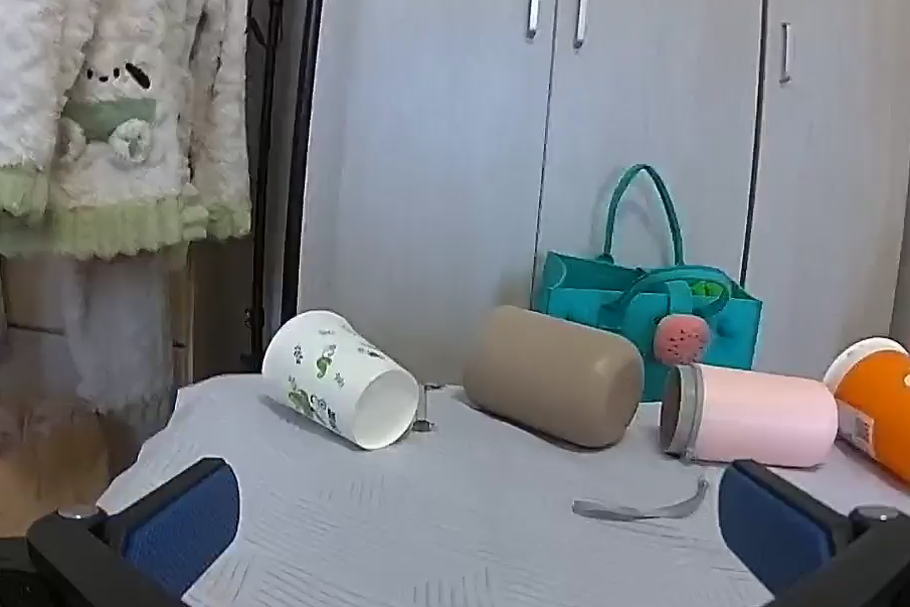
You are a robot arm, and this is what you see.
1. The white leaf-print paper cup @ 324,370 width?
It's about 5.7 cm across.
2. How long is the white leaf-print paper cup @ 324,370 from one end to the other?
It's 10.1 cm long.
3. Camera distance of the white leaf-print paper cup @ 324,370?
Roughly 43.2 cm.
4. Tell me the distance from the viewpoint to the pink tumbler.
44.4 cm, roughly.
5. How far do you reckon the white leaf-print paper cup @ 324,370 is from the pink tumbler @ 721,416?
That's roughly 24.4 cm.
